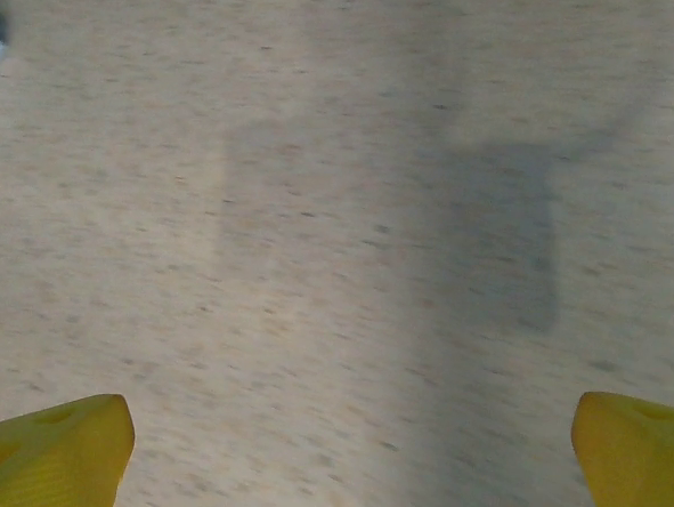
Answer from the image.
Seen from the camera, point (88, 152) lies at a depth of 0.269 m.
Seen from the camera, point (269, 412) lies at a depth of 0.201 m.
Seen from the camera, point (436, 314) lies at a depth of 0.196 m.
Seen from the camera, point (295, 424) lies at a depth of 0.197 m.
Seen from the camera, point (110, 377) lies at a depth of 0.224 m.
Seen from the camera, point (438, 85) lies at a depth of 0.227 m.
